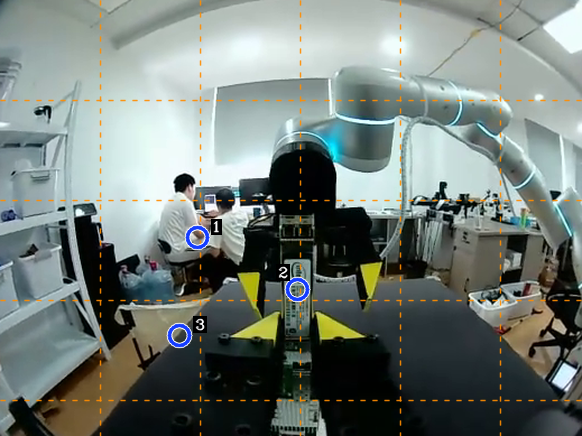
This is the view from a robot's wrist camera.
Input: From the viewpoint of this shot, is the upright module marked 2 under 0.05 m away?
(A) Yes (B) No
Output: (B)
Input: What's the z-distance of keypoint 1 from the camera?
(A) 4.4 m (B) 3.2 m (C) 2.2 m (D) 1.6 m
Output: (C)
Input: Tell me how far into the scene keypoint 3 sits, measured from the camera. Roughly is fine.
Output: 0.4 m
